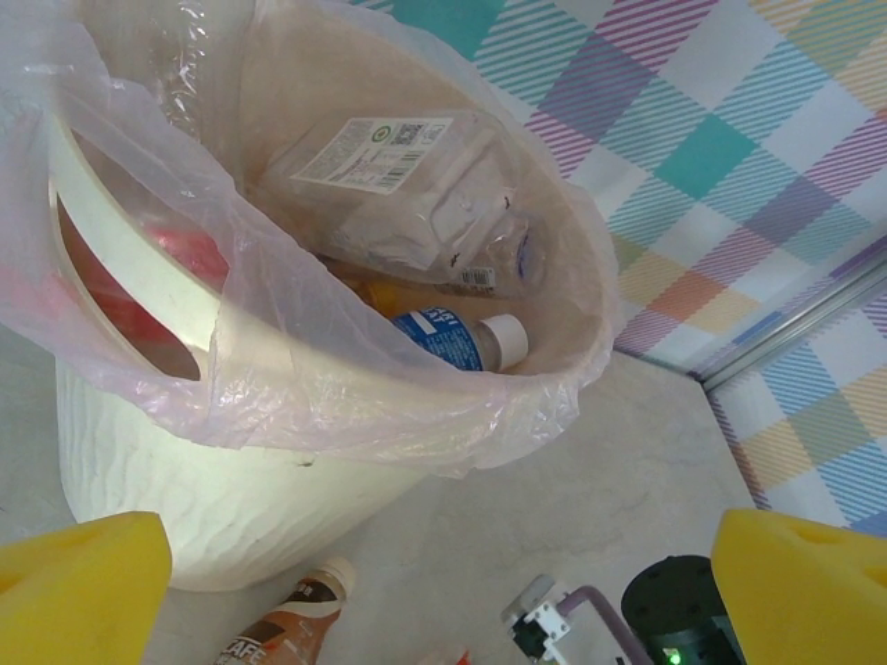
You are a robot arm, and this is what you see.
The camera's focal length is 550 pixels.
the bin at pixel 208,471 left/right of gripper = left
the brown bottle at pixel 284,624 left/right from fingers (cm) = left by 9.7
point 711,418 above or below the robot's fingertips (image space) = above
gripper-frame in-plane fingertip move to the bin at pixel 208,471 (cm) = left by 9.6; down by 8.0
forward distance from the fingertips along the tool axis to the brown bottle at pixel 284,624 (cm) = 16.1
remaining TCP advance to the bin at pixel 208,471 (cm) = 11.3
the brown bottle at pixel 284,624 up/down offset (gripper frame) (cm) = down by 24.5
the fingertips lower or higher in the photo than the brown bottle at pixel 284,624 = higher
